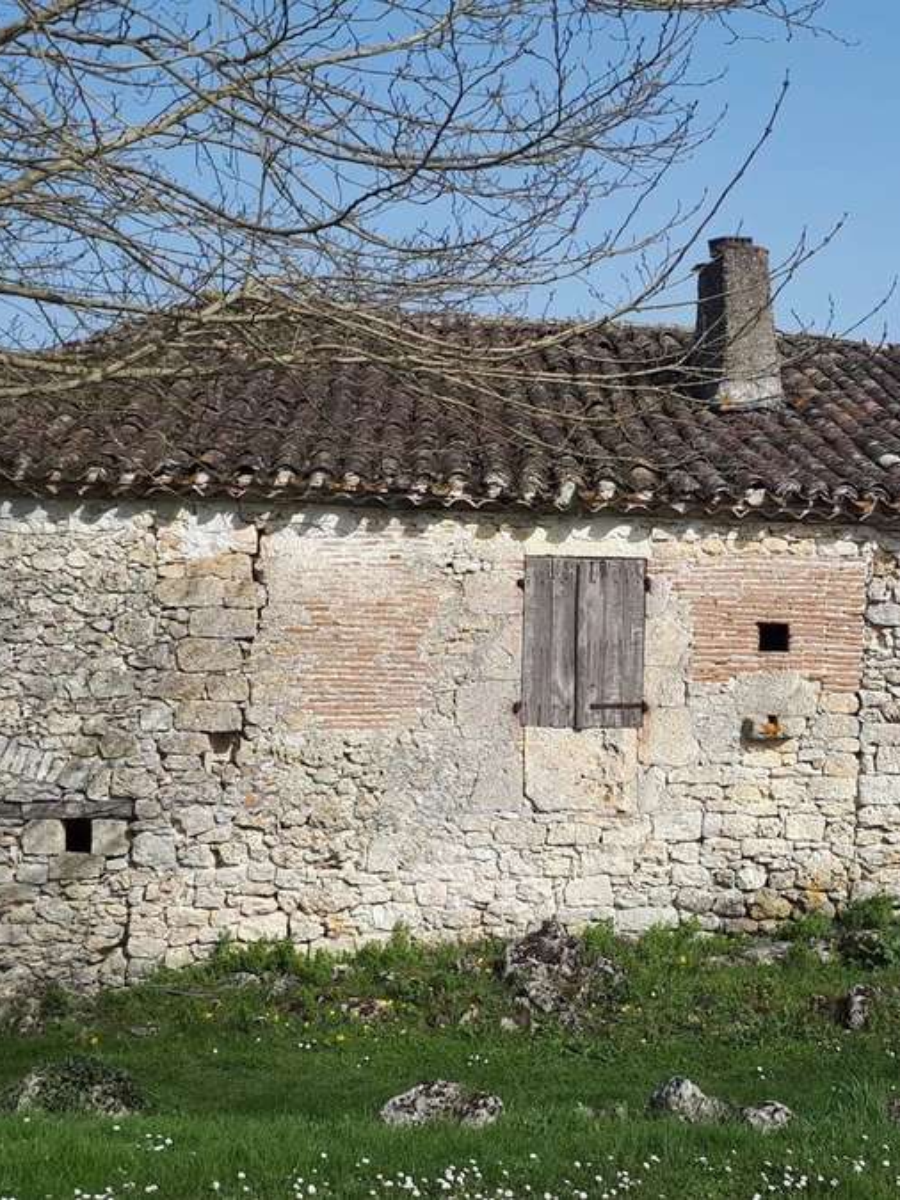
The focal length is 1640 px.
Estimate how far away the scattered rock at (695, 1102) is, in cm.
669.1
